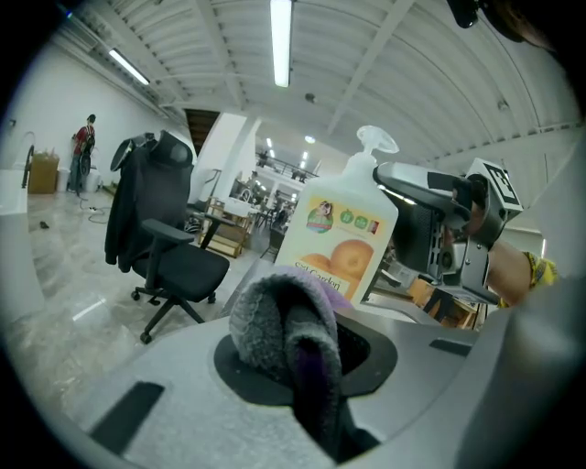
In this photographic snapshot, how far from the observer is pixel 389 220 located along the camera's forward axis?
118mm

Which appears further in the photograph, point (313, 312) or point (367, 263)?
point (367, 263)

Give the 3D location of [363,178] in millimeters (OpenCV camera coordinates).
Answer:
(67, -59, 131)

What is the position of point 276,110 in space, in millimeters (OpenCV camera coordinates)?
(-451, -2601, 2302)

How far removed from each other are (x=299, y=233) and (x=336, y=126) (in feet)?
10.42

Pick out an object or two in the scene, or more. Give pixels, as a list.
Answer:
- bunched grey-purple cloth (274, 317)

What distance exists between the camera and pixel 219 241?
2.08m

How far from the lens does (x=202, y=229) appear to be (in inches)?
93.08

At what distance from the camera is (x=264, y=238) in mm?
2919

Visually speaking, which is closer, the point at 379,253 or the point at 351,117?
the point at 379,253

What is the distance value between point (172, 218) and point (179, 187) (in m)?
0.21

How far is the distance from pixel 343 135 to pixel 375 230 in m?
3.29

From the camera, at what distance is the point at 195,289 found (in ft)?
1.83

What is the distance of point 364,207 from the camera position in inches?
4.77

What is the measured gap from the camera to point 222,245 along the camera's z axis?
2022 mm

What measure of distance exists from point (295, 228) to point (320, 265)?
0.04 metres

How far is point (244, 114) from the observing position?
91.72 inches

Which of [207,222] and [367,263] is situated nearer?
[367,263]
